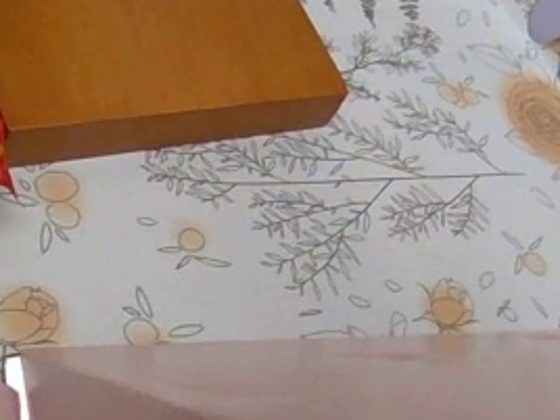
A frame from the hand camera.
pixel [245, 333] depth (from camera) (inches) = 9.3
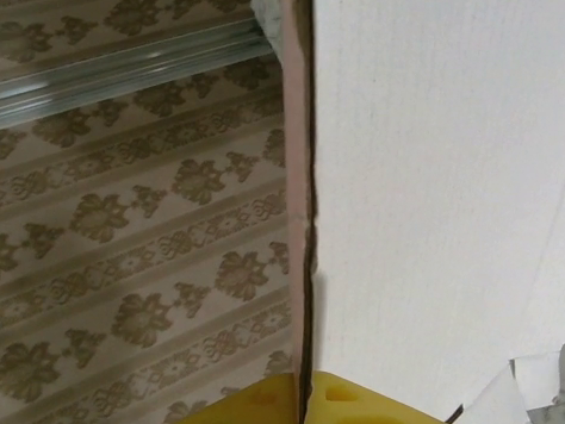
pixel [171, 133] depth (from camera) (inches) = 25.6
